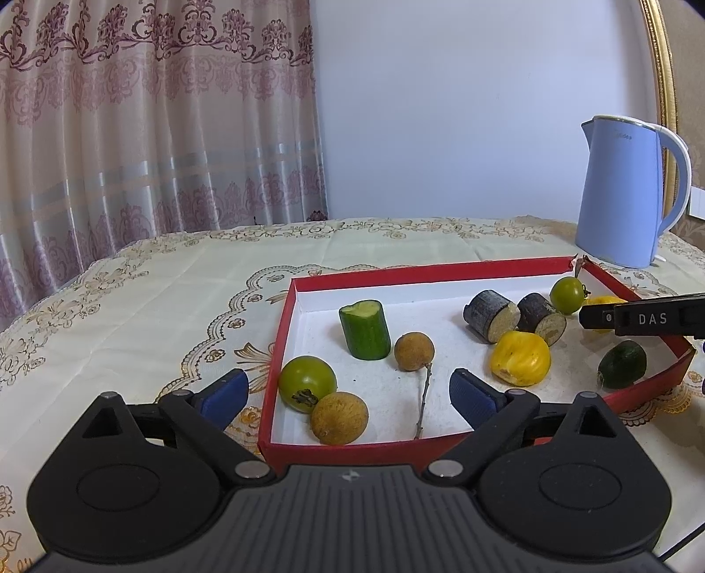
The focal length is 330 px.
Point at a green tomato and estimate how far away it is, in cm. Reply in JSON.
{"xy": [307, 382], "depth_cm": 17.9}
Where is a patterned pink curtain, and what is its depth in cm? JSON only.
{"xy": [132, 132], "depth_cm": 63.8}
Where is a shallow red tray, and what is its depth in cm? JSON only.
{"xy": [282, 335], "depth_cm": 23.1}
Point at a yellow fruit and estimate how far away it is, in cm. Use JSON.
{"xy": [520, 358], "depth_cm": 19.4}
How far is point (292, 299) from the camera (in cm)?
28.2
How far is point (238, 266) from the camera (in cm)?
43.8
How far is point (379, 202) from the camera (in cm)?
126.4
